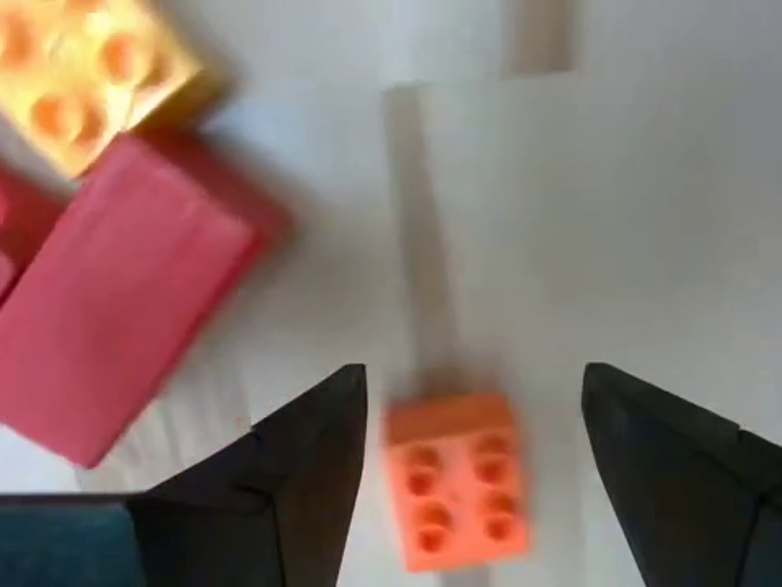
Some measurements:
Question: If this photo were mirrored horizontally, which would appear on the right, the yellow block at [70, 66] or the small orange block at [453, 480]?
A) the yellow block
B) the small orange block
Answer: A

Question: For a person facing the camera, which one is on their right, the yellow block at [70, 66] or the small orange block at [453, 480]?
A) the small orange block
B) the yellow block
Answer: B

